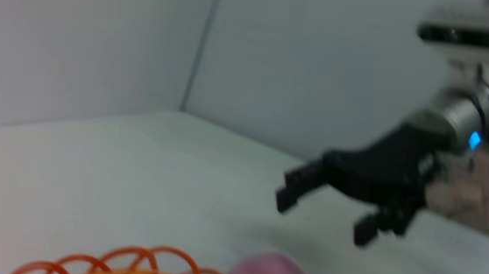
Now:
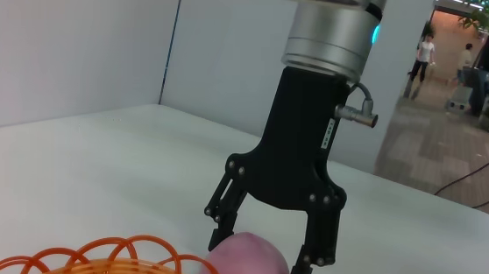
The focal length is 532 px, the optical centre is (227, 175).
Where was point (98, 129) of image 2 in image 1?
[119, 133]
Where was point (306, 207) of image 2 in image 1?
moved
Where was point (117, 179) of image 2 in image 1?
[138, 185]
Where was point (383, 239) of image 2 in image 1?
[404, 265]
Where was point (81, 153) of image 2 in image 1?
[103, 156]
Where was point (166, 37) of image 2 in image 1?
[192, 44]
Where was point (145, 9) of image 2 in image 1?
[173, 15]
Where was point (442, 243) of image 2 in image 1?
[464, 273]
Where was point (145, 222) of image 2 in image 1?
[165, 232]
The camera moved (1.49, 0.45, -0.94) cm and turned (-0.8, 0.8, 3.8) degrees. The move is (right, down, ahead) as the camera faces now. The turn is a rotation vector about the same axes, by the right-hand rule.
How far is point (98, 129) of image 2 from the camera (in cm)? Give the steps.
Same point in image 1: (119, 133)
Lens distortion: small
Without the rotation = (119, 133) rotated by (0.8, -0.8, -3.8) degrees = (108, 133)
Shift in x = 108 - 98 = 10 px
Pixels from centre = 108 - 227 = -119 px
Depth = (focal length * move right - pixels from centre * move ahead) / shift = (532 * 1.49 - (-119) * (-0.94)) / 10 = (792.68 - 111.86) / 10 = 680.82 / 10 = 68.1 cm
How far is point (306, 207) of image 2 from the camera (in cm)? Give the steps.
Same point in image 1: it moved, so can't triangulate
Depth ≈ 33.1 cm
